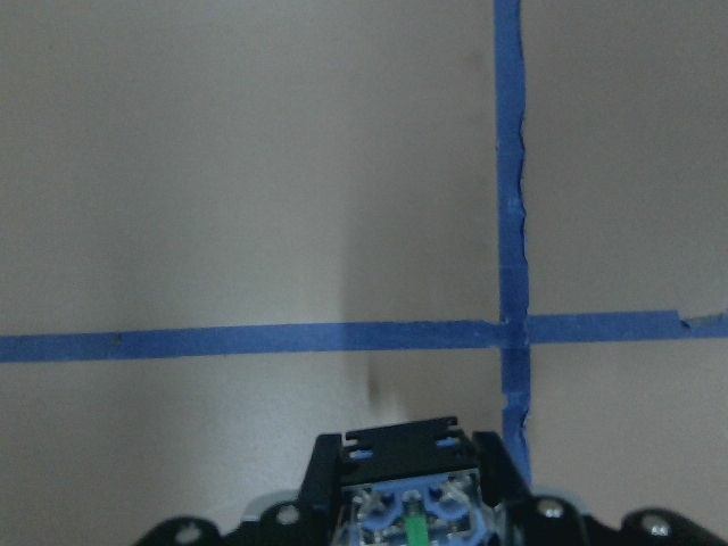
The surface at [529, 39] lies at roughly 17.5 cm from the camera.
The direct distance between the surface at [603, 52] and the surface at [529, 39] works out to 2.5 cm.
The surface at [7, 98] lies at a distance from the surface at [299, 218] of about 11.2 cm.
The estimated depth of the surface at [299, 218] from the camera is 18.3 cm.
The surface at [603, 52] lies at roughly 17.4 cm from the camera.
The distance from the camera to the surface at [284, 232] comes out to 18.3 cm.
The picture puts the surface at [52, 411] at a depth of 19.1 cm.
